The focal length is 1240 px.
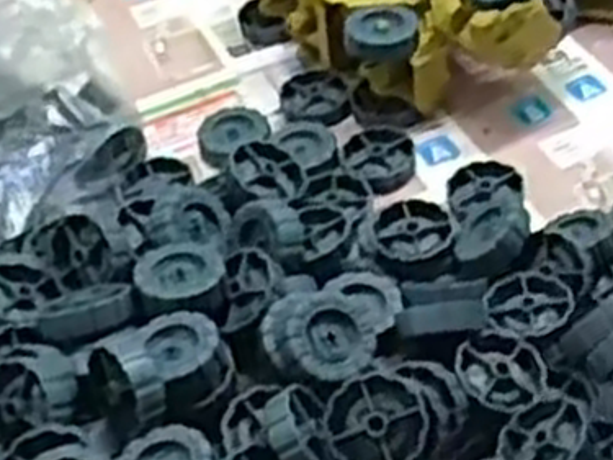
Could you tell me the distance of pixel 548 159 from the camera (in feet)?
2.10

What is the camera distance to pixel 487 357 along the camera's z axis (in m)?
0.52

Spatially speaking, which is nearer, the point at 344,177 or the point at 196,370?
the point at 196,370

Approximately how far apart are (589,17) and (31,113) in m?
0.32

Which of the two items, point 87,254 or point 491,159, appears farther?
point 491,159

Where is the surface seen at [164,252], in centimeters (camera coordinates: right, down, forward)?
(-6.1, 1.0, 55.5)

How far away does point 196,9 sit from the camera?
30.82 inches

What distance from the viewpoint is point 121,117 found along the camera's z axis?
662 millimetres

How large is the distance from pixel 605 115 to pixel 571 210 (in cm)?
8.0

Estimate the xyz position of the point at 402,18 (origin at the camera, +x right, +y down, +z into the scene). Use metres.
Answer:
(0.050, -0.110, 0.646)

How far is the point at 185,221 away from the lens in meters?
0.57

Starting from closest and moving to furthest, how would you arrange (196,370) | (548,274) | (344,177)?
1. (196,370)
2. (548,274)
3. (344,177)

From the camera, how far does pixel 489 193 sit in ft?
2.01

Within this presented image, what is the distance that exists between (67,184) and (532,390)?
0.27 metres

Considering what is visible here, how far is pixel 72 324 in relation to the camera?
533 millimetres

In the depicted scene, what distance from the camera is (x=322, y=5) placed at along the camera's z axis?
68.6 cm

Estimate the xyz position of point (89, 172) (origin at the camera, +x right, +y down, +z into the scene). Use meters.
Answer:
(-0.108, -0.029, 0.647)

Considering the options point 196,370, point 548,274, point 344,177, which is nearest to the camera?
point 196,370

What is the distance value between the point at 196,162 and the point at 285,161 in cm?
5.8

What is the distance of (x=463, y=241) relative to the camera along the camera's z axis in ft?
1.88

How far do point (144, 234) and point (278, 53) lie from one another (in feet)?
0.64

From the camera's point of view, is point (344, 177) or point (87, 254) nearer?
point (87, 254)

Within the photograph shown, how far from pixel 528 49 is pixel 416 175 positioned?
0.289 ft
